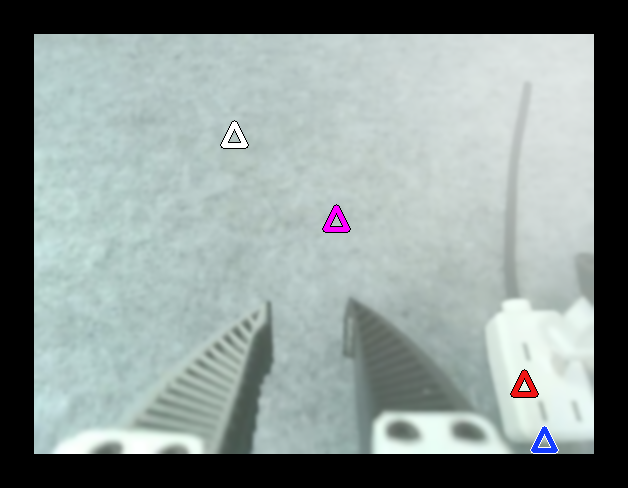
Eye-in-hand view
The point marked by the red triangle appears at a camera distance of 14.3 centimetres.
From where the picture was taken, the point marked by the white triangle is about 20.8 centimetres away.
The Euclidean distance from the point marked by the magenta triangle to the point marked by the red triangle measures 10.0 centimetres.
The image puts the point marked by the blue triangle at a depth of 13.7 centimetres.
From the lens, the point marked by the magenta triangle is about 18.8 centimetres away.
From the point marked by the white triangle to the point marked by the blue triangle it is 18.7 centimetres.
